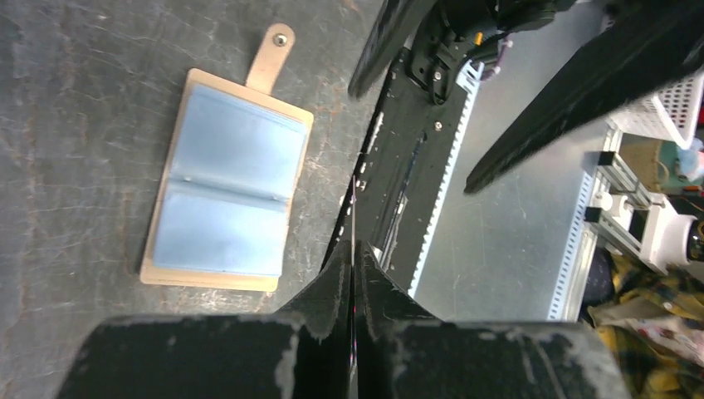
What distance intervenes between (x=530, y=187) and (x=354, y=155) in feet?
1.08

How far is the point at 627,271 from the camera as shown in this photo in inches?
31.69

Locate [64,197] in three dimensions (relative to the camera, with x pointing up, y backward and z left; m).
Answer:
(0.002, -0.228, 0.188)

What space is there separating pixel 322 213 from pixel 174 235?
13.0 centimetres

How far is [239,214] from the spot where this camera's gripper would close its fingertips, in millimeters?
164

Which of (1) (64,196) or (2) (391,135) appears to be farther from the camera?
(2) (391,135)

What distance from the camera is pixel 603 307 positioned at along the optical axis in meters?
0.76

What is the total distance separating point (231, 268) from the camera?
281 mm

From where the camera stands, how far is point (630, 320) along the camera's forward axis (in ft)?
2.36

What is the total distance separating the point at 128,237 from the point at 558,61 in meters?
0.62

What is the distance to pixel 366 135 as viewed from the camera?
1.192 ft

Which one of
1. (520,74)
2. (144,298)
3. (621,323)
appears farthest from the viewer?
(621,323)

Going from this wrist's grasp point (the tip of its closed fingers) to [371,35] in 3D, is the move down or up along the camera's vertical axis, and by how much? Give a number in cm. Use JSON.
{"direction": "up", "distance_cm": 7.5}

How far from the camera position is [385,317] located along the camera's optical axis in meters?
0.07

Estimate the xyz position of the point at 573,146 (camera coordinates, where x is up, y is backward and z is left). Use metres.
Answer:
(0.093, -0.618, -0.374)

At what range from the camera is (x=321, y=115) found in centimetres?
33.1

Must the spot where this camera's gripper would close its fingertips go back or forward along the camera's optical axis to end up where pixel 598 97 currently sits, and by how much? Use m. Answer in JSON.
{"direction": "back", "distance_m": 0.047}

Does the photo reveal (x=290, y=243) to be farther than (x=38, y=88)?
Yes

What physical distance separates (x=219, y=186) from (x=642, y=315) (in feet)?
2.78

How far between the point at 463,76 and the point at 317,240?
0.27 m

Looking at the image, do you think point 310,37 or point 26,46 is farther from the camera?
point 310,37

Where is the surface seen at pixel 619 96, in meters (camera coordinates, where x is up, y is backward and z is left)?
(0.029, -0.100, -0.074)

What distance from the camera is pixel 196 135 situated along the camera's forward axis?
0.26m

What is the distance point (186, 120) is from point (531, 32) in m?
0.49

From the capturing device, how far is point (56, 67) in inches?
8.65

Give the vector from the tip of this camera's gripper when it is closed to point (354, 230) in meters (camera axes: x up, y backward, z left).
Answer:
(-0.012, -0.215, 0.001)

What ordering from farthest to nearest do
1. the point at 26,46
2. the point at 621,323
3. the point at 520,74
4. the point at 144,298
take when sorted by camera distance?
the point at 621,323
the point at 520,74
the point at 144,298
the point at 26,46
